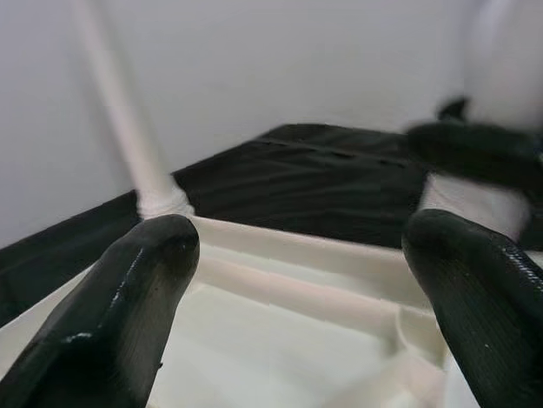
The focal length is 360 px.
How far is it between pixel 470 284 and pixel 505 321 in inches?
0.41

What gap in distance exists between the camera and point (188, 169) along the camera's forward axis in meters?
0.519

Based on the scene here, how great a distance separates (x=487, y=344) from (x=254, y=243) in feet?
0.929

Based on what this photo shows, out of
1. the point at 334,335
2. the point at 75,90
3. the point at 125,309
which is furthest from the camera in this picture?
the point at 75,90

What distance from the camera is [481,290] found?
0.068 meters

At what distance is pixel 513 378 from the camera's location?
6.2cm

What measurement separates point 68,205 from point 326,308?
1.088 feet

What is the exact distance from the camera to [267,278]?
287 millimetres

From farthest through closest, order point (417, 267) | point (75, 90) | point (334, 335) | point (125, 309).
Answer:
1. point (75, 90)
2. point (334, 335)
3. point (417, 267)
4. point (125, 309)

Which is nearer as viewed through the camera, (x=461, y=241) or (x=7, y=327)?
(x=461, y=241)

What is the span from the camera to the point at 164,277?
7.7 centimetres

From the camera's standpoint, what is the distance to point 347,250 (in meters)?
0.294

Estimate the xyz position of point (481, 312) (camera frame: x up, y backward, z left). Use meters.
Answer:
(-0.021, -0.068, -0.041)

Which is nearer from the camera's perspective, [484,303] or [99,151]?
[484,303]

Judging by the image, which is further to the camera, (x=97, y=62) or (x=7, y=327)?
(x=97, y=62)

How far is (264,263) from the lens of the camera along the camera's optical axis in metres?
0.336

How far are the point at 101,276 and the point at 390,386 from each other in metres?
0.193

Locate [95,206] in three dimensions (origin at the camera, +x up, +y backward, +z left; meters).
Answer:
(-0.003, -0.439, 0.219)

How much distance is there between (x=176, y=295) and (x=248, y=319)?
197mm

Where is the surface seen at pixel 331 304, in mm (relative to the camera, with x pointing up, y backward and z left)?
(-73, -260, -44)

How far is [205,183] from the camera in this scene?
0.541 metres

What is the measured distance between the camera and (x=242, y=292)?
300 millimetres

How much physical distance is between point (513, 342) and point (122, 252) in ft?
0.244
